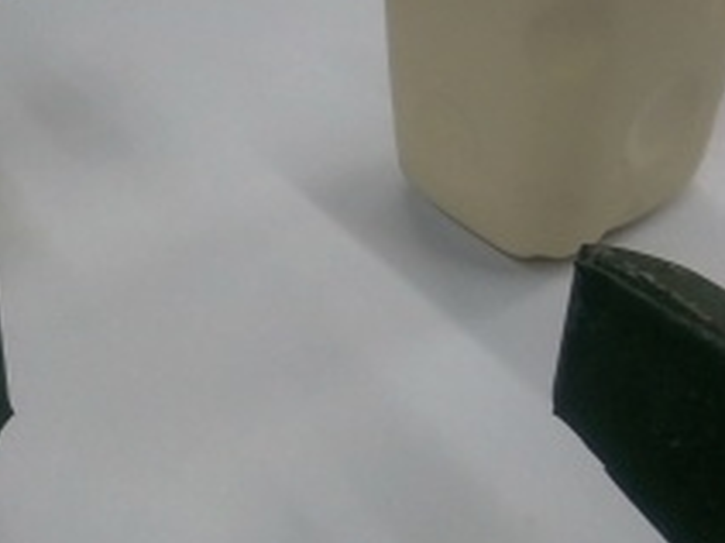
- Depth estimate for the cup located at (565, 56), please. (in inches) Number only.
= 7.9
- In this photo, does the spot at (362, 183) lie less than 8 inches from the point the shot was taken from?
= No.
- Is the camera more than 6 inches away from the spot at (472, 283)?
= Yes.
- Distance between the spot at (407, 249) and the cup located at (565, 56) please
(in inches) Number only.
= 3.6
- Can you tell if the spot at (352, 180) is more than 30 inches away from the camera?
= No.
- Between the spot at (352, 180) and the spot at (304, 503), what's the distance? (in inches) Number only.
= 5.6
